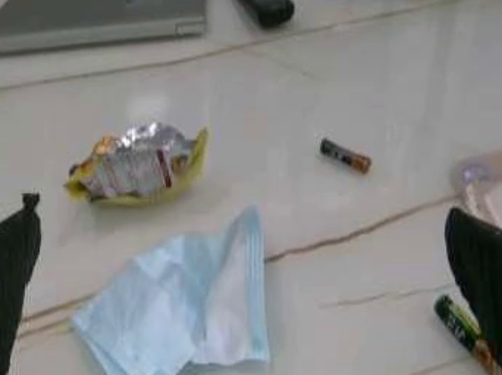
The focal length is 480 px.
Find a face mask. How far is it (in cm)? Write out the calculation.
Pixel: (178, 318)
Edge pixels: (89, 352), (265, 282)
Size in the image = √((265 - 89)² + (352 - 282)²) = 189 px
Real size ≈ 11.7 cm
Distance from the camera = focal length × real size / size in the image = 480 × 11.7 / 189 = 29.7 cm
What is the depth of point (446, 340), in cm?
28.5
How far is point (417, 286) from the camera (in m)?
0.313
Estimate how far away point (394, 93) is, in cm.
47.4
